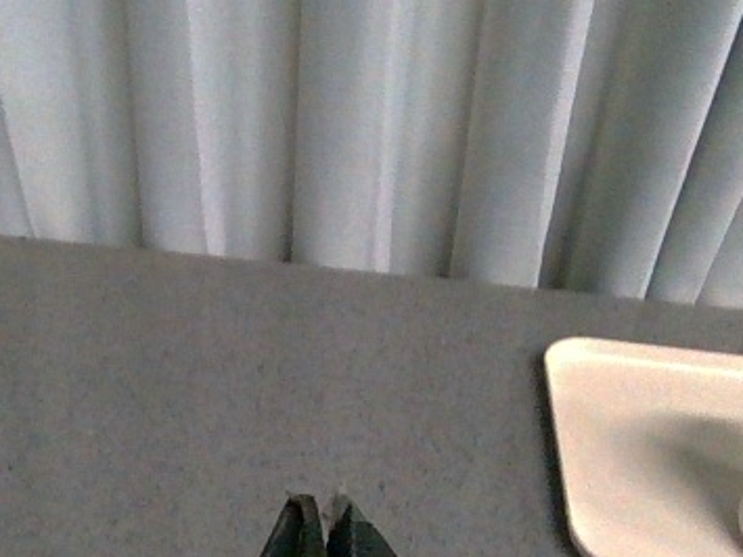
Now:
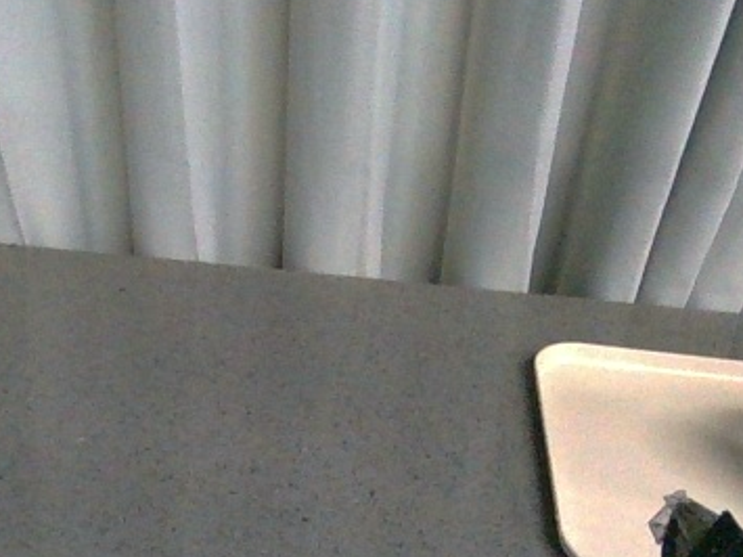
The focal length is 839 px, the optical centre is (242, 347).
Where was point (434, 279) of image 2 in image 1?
[443, 272]
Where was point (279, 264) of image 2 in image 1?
[287, 257]
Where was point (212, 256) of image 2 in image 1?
[221, 249]
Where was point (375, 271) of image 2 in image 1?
[384, 264]
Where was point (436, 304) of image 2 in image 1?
[446, 299]
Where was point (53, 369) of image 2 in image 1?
[63, 362]
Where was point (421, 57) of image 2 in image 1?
[432, 53]
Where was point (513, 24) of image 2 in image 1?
[525, 20]
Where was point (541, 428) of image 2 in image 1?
[550, 424]
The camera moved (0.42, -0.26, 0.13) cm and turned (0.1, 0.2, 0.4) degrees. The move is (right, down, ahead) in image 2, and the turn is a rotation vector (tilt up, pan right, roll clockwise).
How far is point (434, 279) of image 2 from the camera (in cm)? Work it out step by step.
Match in image 1: (443, 272)
Lens distortion: small
With the camera's turn undone = (443, 272) rotated by (-0.1, -0.2, -0.4) degrees = (439, 272)
Disparity in y = 272 - 279 = -7 px, too small to triangulate
Estimated depth ≈ 73.0 cm
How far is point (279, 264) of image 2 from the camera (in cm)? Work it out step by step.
Match in image 1: (287, 257)
Lens distortion: small
With the camera's turn undone = (287, 257) rotated by (-0.1, -0.2, -0.4) degrees = (283, 258)
Disparity in y = 258 - 264 = -6 px, too small to triangulate
Estimated depth ≈ 74.9 cm
